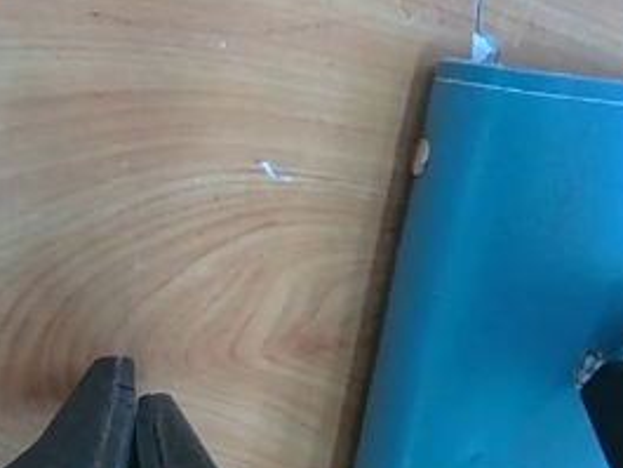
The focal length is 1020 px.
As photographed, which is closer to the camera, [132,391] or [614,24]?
[132,391]

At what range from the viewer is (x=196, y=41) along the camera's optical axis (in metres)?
0.14

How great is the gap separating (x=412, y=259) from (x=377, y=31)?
3.8cm

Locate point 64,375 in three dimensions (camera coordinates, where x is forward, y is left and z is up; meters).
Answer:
(0.143, 0.036, -0.020)

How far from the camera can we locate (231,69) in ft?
0.49

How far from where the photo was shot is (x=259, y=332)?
6.54 inches

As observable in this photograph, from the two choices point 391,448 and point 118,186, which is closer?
point 118,186

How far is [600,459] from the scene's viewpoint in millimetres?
213

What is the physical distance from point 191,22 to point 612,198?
8.9cm

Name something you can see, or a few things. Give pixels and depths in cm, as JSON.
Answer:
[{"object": "holder", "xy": [537, 295], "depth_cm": 18.7}]

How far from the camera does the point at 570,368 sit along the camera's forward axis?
0.20 m

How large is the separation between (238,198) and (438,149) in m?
0.04

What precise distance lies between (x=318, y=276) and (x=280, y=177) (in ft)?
0.07

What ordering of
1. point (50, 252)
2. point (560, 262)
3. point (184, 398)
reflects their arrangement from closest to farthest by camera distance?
point (50, 252) → point (184, 398) → point (560, 262)

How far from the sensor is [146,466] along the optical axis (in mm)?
109

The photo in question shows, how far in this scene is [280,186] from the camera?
0.526 feet

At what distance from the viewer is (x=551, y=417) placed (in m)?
0.20

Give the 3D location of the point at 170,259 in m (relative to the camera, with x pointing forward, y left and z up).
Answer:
(0.150, 0.021, -0.004)
